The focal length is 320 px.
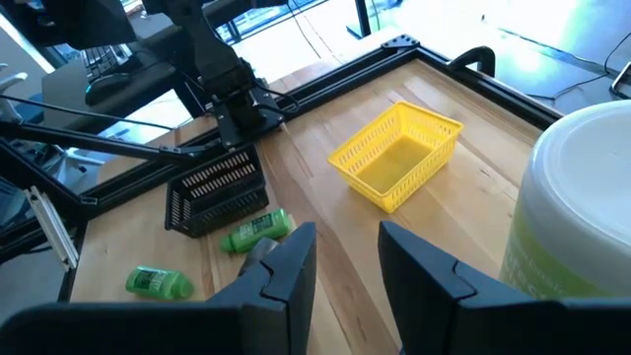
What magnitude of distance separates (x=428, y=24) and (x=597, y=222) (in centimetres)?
301.6

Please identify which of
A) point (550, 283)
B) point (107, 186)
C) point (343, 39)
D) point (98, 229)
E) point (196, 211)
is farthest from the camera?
point (343, 39)

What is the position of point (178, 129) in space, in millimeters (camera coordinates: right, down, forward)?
(-334, -113, 740)

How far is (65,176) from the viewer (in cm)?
244.6

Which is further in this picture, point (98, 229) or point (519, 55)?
point (519, 55)

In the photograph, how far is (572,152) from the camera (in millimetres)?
155

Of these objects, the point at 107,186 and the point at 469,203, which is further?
the point at 107,186

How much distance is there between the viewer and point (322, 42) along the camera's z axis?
2927 millimetres

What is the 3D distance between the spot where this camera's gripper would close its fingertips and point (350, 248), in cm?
30.2

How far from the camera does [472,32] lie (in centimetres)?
240.8

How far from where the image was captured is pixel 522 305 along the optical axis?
4.1cm

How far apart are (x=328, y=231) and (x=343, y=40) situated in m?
2.748

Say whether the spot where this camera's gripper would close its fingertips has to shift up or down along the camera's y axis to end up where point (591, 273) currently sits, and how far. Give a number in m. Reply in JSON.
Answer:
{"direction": "down", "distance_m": 0.024}

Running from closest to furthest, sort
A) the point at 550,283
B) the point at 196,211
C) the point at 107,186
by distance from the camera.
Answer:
the point at 550,283 → the point at 196,211 → the point at 107,186

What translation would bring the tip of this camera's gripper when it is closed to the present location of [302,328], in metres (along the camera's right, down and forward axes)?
(-0.015, 0.017, -0.035)

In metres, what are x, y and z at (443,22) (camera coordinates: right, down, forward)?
(1.028, -1.315, 2.658)

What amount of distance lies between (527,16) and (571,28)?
344mm

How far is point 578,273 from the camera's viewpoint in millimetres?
146

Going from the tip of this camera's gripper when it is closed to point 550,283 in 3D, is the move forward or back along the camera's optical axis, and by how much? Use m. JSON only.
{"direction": "forward", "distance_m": 0.059}

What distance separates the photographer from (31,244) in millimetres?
593

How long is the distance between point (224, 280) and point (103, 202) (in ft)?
1.141

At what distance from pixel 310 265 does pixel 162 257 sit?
47.8cm

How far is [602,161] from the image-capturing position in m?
0.146

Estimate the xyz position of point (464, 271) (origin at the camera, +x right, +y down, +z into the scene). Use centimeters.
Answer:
(3.1, 2.0, 6.8)

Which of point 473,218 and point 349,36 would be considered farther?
point 349,36

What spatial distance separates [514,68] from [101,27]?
7.564ft

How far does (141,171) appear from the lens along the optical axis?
64.0cm
